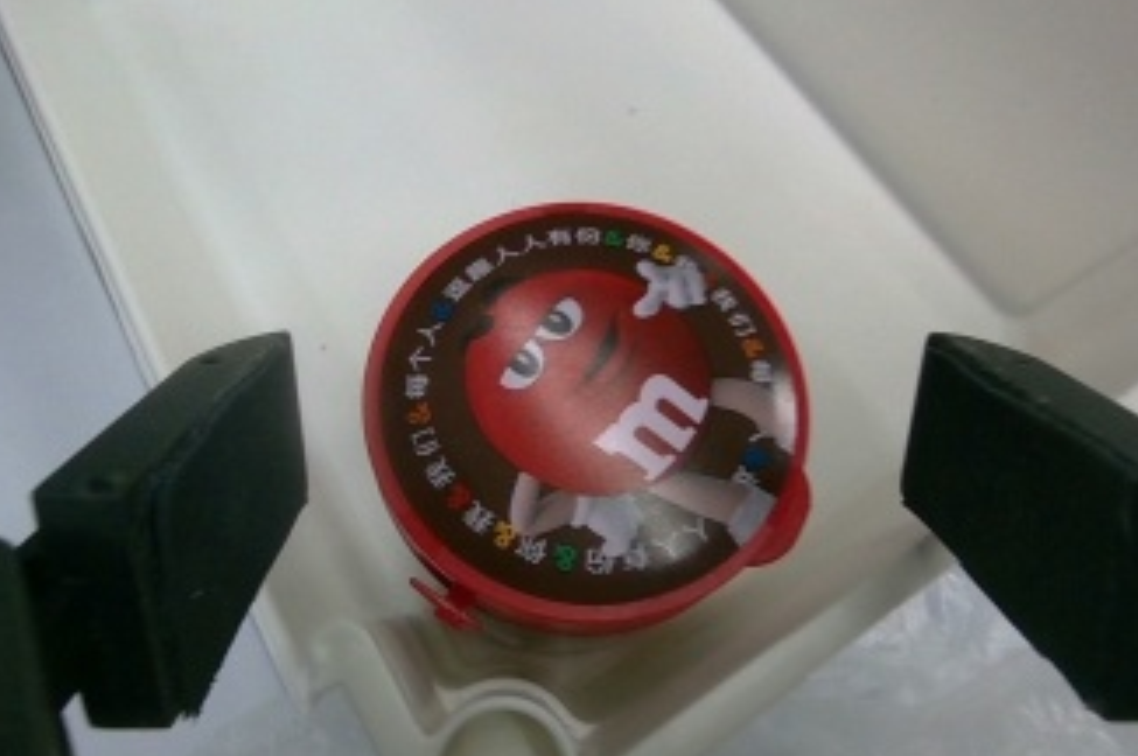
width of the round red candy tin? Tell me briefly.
The round red candy tin: about 63 mm.

